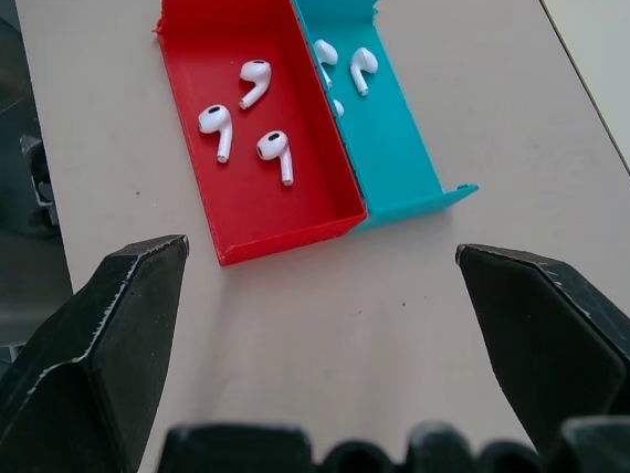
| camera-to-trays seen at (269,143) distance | 9.2 inches |
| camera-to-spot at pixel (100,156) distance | 8.5 inches |
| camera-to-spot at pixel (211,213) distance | 8.7 inches |
